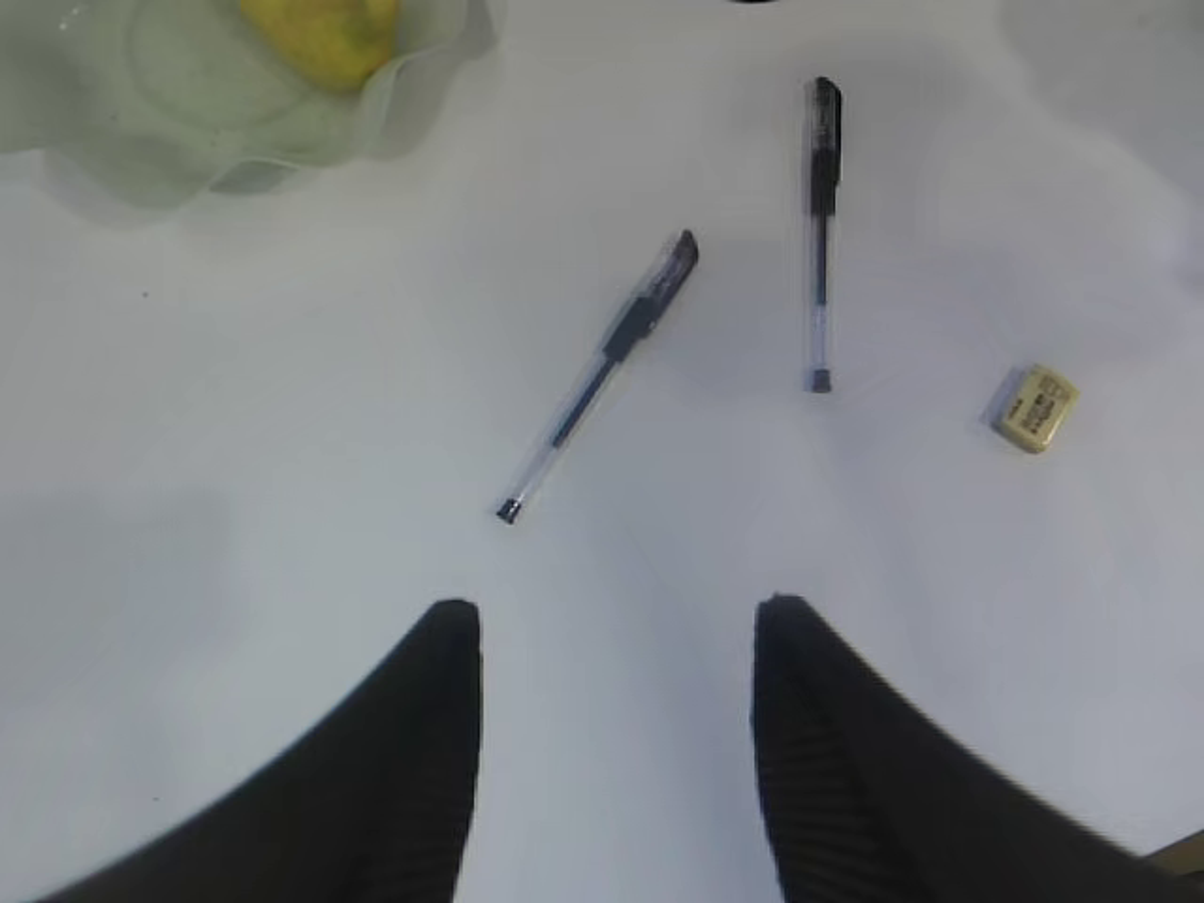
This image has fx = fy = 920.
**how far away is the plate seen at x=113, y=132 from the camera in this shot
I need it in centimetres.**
The estimated depth of the plate seen at x=113, y=132 from the camera is 40.6 cm.

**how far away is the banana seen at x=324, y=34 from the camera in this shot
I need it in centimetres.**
The estimated depth of the banana seen at x=324, y=34 from the camera is 37.6 cm.

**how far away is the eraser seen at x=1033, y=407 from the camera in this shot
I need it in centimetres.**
The estimated depth of the eraser seen at x=1033, y=407 from the camera is 39.6 cm.

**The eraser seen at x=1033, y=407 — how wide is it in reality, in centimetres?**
Measured across, the eraser seen at x=1033, y=407 comes to 2.2 cm.

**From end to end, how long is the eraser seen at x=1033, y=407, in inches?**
The estimate for the length of the eraser seen at x=1033, y=407 is 1.4 in.

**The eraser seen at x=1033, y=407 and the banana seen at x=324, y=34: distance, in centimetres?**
Measured in 3D, the distance from the eraser seen at x=1033, y=407 to the banana seen at x=324, y=34 is 33.2 cm.

